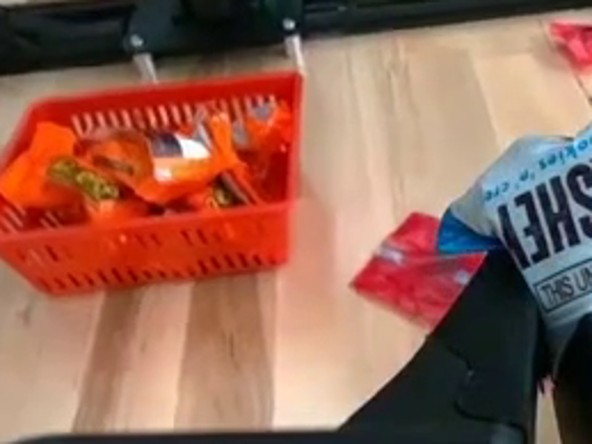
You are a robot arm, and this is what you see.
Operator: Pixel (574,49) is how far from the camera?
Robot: 49.6 centimetres
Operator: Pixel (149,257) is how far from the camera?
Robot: 40.1 centimetres
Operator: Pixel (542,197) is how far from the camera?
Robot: 8.5 centimetres
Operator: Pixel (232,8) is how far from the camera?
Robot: 55.4 centimetres
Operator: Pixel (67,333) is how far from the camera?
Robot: 41.0 centimetres
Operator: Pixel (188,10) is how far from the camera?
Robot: 56.1 centimetres
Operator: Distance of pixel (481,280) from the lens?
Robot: 9.0 centimetres
